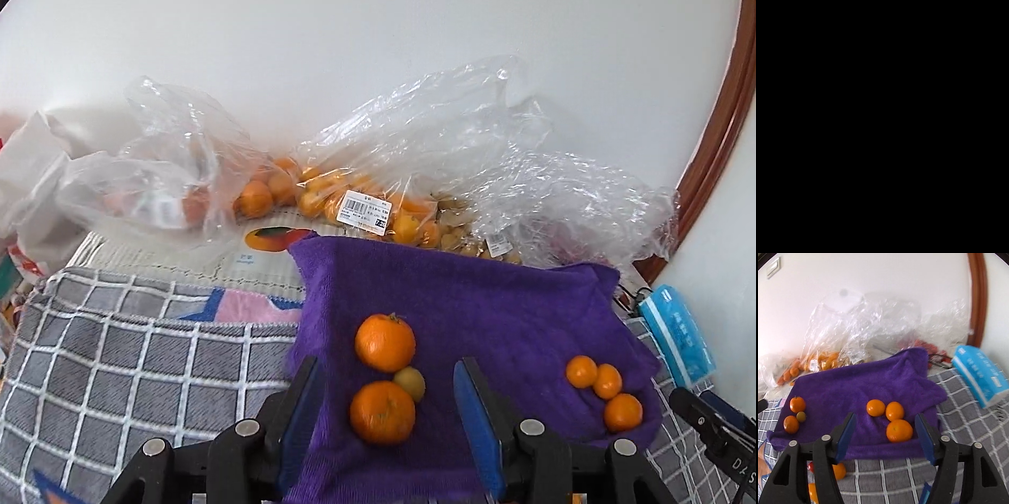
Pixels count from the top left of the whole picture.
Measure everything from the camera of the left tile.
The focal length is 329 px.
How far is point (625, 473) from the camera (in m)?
0.052
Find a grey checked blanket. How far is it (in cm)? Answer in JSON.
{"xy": [144, 364], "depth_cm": 18.7}
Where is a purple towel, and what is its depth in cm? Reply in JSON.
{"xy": [475, 294], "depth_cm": 32.9}
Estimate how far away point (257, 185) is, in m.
0.327
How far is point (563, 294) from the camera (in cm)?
35.5
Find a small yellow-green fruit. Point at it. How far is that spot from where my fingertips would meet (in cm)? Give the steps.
Where the fingertips would meet: at (388, 367), depth: about 13.1 cm
Small yellow-green fruit: at (410, 383), depth: about 21.7 cm
Forward = object depth - fingertip depth = 21.7 - 13.1 = 8.6 cm
Right of the fingertips: about 1.5 cm
Down from the fingertips: about 3.5 cm
Distance = sqrt(forward^2 + right^2 + down^2) = sqrt(8.6^2 + 1.5^2 + 3.5^2) = 9.4 cm
